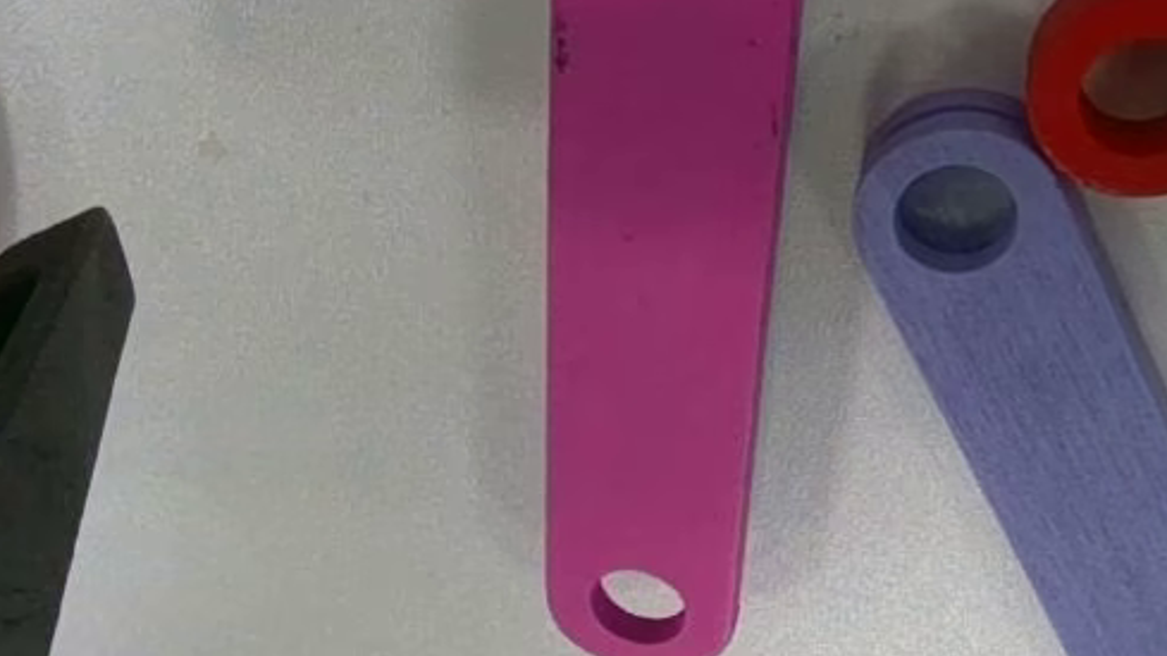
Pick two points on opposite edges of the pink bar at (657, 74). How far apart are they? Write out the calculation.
Real span ≈ 2.0 cm
Endpoints: (553, 72), (796, 78)
Span in the image = √((796 - 553)² + (78 - 72)²) = 243 px
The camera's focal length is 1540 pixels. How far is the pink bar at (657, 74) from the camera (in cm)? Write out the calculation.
Depth = focal length × real span / span in the image = 1540 × 2.0 / 243 = 12.7 cm
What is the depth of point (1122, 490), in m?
0.143
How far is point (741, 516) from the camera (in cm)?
14.9
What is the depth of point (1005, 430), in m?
0.142
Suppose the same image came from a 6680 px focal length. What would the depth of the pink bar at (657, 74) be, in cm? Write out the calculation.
Depth = focal length × real span / span in the image = 6680 × 2.0 / 243 = 55.0 cm
